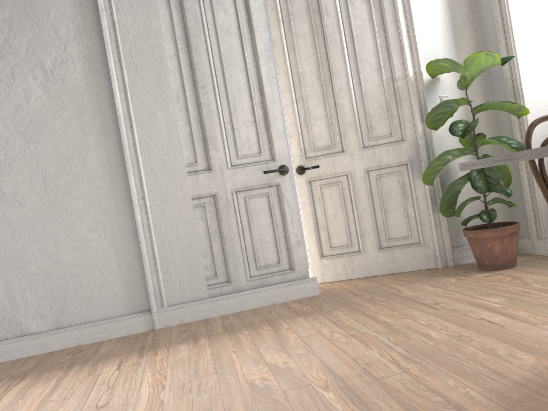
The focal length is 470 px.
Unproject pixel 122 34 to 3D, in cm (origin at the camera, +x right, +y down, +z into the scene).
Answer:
(-109, -126, 341)

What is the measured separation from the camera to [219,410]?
1827 mm

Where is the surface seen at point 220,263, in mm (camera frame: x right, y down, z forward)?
(-403, 405, 3558)

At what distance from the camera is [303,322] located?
2.90 m

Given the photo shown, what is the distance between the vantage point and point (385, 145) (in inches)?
153

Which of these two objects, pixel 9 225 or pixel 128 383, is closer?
pixel 128 383

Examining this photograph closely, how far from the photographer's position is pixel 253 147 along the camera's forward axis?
3.62 meters

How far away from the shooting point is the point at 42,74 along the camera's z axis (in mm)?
3307

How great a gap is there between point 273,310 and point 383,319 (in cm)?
94

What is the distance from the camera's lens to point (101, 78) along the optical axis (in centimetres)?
338

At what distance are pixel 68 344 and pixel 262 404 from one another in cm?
202

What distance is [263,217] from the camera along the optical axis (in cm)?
363

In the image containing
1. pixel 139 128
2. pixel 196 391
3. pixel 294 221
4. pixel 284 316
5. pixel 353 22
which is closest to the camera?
pixel 196 391

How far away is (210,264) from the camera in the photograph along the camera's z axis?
3.55 meters

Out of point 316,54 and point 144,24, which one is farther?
point 316,54

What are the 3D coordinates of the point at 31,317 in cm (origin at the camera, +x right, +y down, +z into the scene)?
(-167, 74, 327)

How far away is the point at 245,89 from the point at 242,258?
129 centimetres

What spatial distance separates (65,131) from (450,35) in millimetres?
3101

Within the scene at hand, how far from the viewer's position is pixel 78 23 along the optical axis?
3.36m

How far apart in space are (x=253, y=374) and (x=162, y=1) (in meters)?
2.77

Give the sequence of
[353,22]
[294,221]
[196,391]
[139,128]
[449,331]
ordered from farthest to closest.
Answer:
[353,22], [294,221], [139,128], [449,331], [196,391]

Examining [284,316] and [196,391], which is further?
[284,316]

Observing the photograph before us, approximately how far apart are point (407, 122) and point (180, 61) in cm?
186
